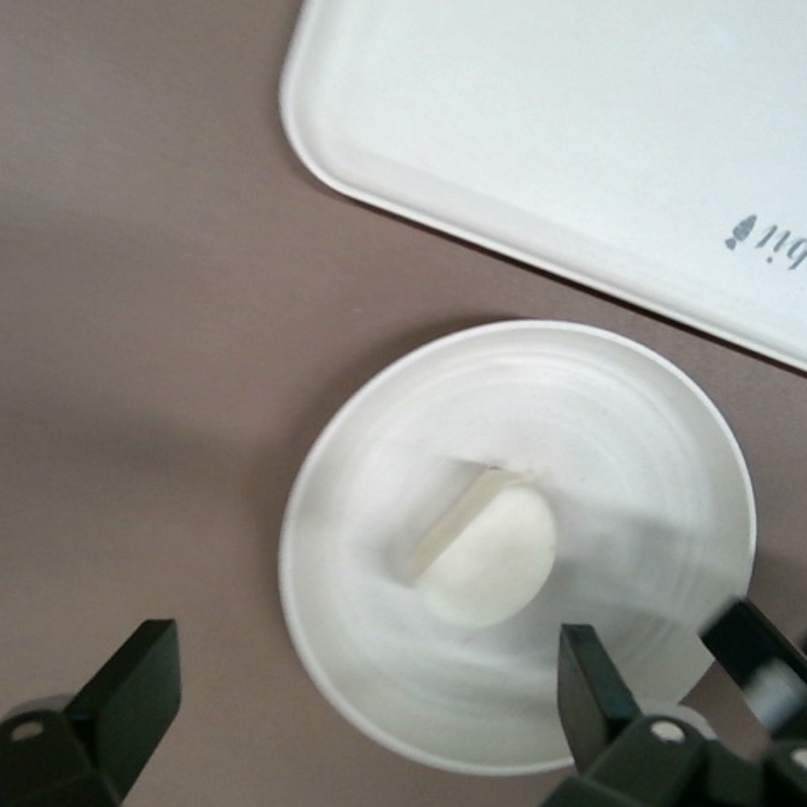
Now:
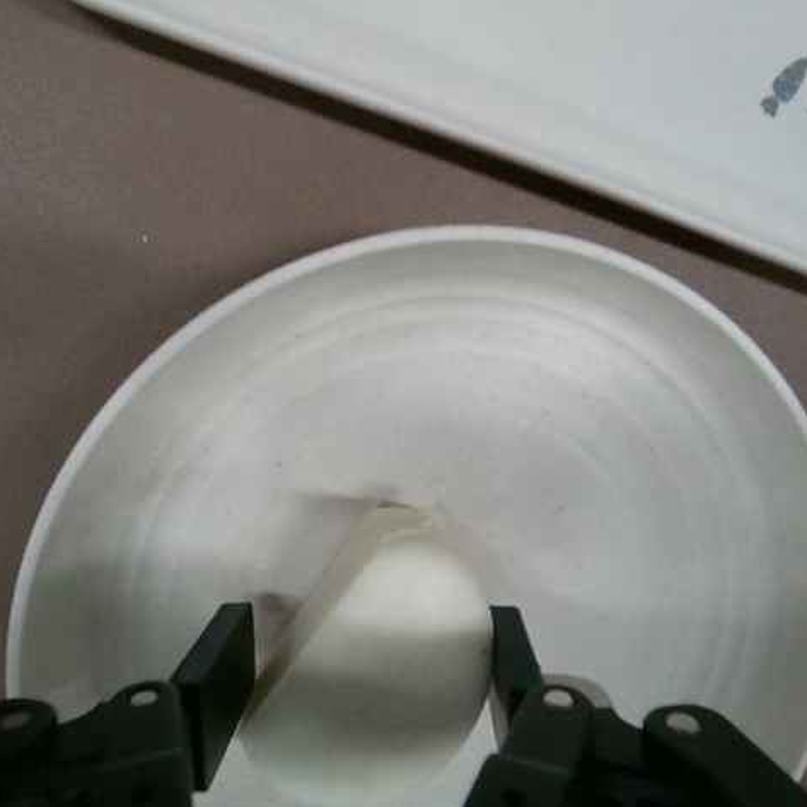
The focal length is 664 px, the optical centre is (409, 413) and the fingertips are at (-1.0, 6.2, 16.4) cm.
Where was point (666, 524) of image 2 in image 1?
[650, 493]
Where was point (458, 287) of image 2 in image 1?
[532, 347]
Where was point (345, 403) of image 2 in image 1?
[462, 408]
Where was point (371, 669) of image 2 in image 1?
[491, 553]
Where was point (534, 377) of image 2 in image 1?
[574, 400]
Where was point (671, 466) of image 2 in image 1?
[655, 459]
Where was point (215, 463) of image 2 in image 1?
[388, 436]
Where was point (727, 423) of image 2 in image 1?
[689, 435]
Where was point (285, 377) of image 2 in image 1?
[430, 392]
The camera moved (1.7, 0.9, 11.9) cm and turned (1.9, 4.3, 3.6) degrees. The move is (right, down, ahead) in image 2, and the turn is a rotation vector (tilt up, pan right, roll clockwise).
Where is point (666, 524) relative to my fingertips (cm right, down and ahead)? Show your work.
Match in image 1: (650, 493)
Lens distortion: small
With the camera's turn undone = (650, 493) rotated by (-1.9, -4.3, -3.6) degrees = (601, 500)
Shift in x = 601 - 666 = -65 px
Pixels from centre = 601 - 409 = 192 px
Depth = (focal length · move right - pixels from centre · move ahead) / shift = (664 · 1.7 - 192 · 11.9) / (-65) = (1128.8 - 2284.8) / (-65) = -1156 / (-65) = 17.8 cm
Right of the camera = (x - centre x) · depth / focal length = (666 - 409) · 17.8 / 664 = 6.9 cm
Down from the camera = (y - centre y) · depth / focal length = (524 - 413) · 17.8 / 664 = 3.0 cm
Offset = (right, down, depth) - fingertips = (6.9, 3.0, 17.8) - (-1.0, 6.2, 16.4) = (7.9, -3.2, 1.4) cm
Between the fingers? no
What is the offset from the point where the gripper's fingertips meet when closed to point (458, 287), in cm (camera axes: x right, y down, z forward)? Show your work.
Match in image 1: (532, 347)
Lens distortion: small
With the camera's turn undone = (532, 347) rotated by (-1.9, -4.3, -3.6) degrees = (477, 364)
Shift in y = 364 - 287 = 77 px
Pixels from centre = 364 - 413 = -49 px
Depth = (focal length · move down - pixels from centre · move ahead) / shift = (664 · 0.9 - (-49) · 11.9) / 77 = (597.6 - (-583.1)) / 77 = 1180.7 / 77 = 15.3 cm
Right of the camera = (x - centre x) · depth / focal length = (458 - 409) · 15.3 / 664 = 1.1 cm
Down from the camera = (y - centre y) · depth / focal length = (287 - 413) · 15.3 / 664 = -2.9 cm
Offset = (right, down, depth) - fingertips = (1.1, -2.9, 15.3) - (-1.0, 6.2, 16.4) = (2.1, -9.1, -1.1) cm
Between the fingers? no
